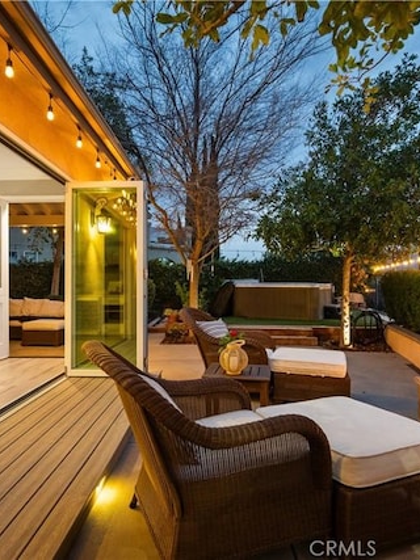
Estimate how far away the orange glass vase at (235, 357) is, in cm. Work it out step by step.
Edges: (233, 340), (233, 376)
Actual span ≈ 30.9 cm
Span in pixels = 376 − 340 = 36 px
Focal length ≈ 400 px
Depth = focal length × actual span ÷ span in pixels = 400 × 30.9 ÷ 36 = 343.3 cm
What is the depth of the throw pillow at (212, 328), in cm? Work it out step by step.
Edges: (198, 327), (227, 324)
Actual span ≈ 29.5 cm
Span in pixels = √((227 − 198)² + (327 − 324)²) = 29 px
Depth = focal length × actual span ÷ span in pixels = 400 × 29.5 ÷ 29 = 406.9 cm
